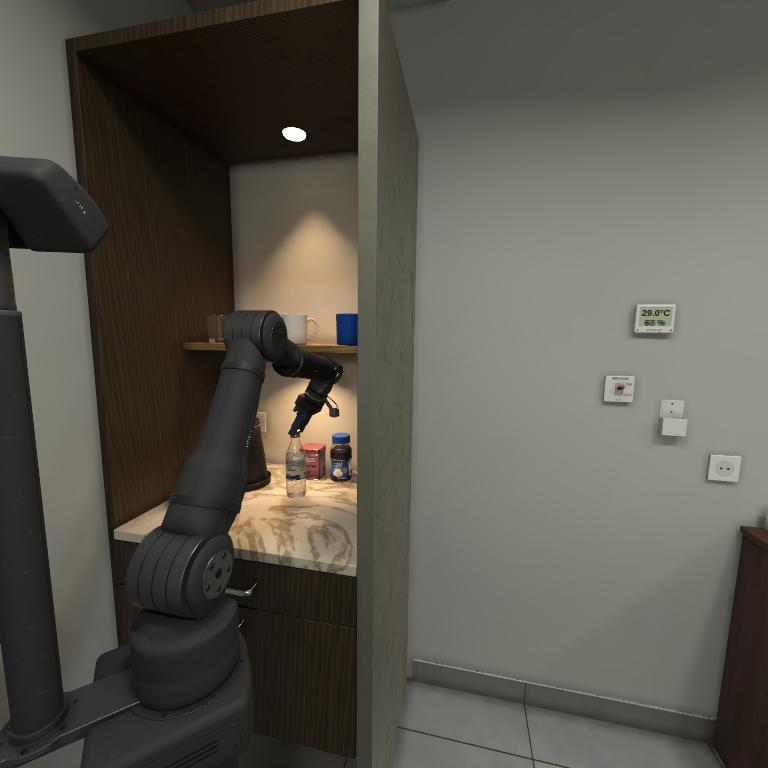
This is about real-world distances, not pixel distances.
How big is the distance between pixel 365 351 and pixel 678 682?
161.5 cm

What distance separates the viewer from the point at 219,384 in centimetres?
66.7

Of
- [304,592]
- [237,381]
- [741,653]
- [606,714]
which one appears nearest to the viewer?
[237,381]

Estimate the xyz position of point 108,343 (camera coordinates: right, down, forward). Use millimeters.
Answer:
(-711, -104, 955)

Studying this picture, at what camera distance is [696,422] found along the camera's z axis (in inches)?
46.41

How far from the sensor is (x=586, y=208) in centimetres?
117.3

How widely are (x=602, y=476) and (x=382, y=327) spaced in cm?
96.8

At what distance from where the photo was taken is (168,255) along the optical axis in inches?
44.66

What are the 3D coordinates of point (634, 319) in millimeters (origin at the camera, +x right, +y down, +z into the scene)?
(791, -204, 1169)

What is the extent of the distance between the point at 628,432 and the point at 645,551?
41.8 cm

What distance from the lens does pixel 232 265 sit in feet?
4.733

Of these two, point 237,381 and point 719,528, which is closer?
point 237,381

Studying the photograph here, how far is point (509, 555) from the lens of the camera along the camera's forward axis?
1.361 meters

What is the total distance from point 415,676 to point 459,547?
590 mm

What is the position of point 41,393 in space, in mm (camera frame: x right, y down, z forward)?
(-771, 21, 834)

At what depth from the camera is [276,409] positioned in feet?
4.860

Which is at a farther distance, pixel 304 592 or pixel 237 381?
pixel 304 592

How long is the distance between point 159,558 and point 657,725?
70.20 inches

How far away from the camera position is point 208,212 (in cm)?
129.9

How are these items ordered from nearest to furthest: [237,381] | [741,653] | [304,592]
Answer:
1. [237,381]
2. [304,592]
3. [741,653]

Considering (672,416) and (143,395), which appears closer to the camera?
(143,395)

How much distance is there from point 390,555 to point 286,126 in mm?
1320

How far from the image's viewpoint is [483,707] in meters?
1.394
